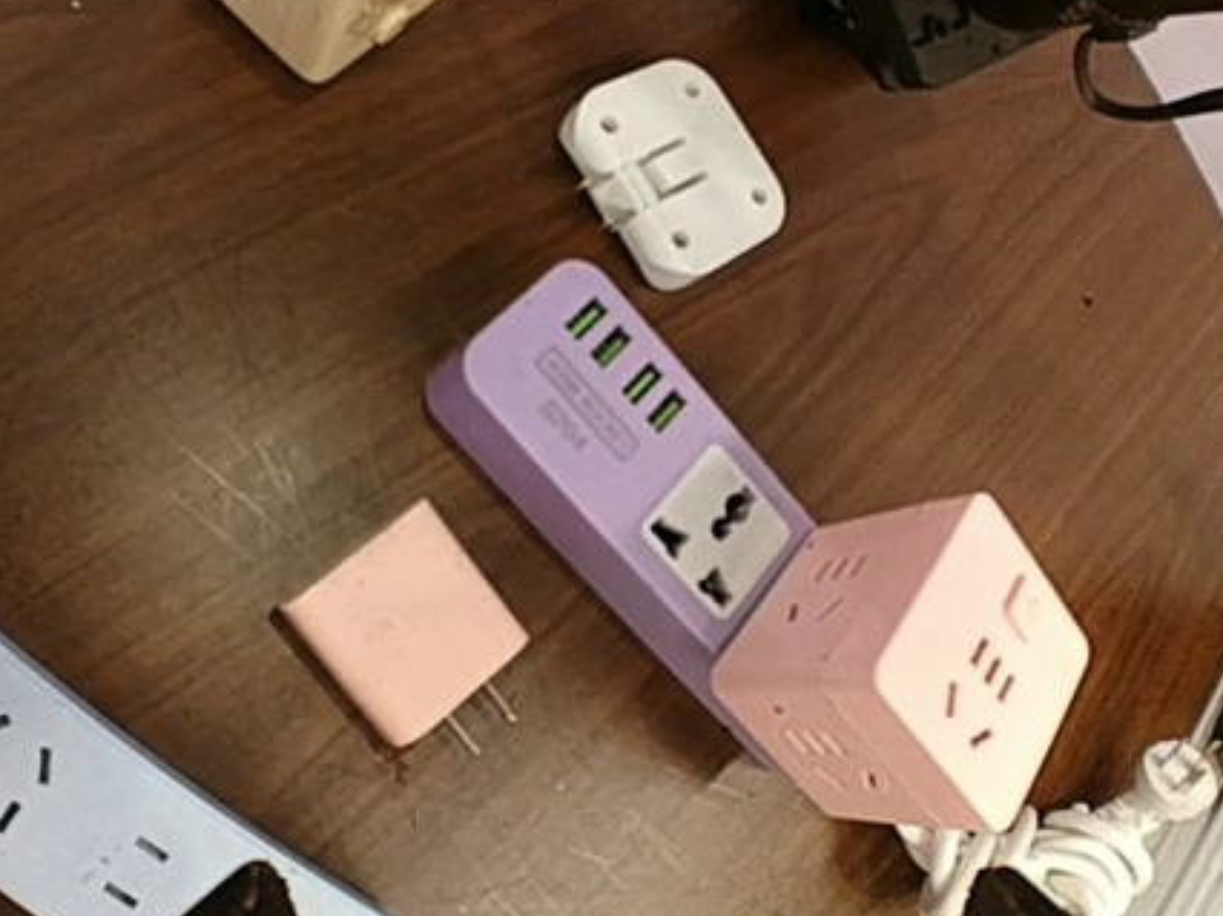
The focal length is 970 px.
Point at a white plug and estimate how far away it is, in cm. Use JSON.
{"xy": [673, 167], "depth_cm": 28.2}
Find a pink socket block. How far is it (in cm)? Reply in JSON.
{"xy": [902, 670], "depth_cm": 18.7}
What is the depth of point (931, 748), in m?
0.187
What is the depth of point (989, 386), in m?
0.352
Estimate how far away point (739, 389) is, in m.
0.296
